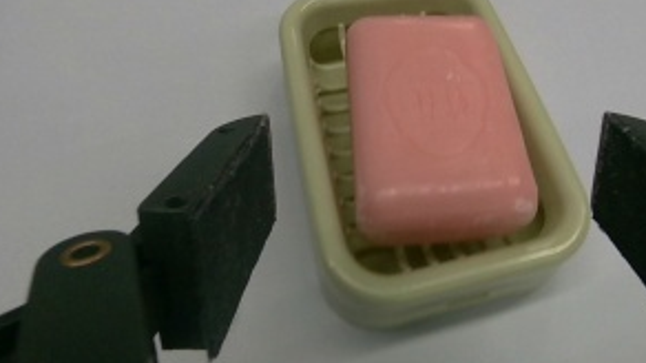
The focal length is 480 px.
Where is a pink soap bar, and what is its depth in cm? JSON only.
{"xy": [443, 173], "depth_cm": 13.7}
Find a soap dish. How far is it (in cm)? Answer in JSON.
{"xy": [390, 286], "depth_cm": 13.3}
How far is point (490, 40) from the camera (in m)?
0.17
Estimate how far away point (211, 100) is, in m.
0.20
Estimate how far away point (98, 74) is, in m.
0.20
